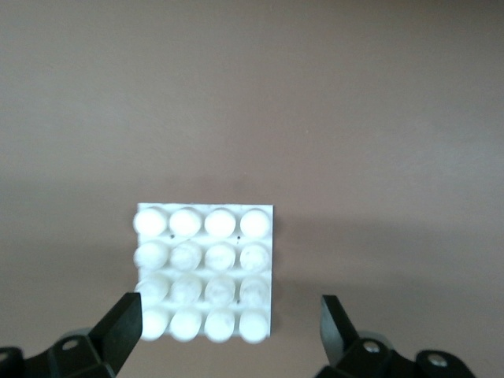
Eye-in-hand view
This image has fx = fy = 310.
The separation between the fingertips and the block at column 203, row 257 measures 13.3 cm.
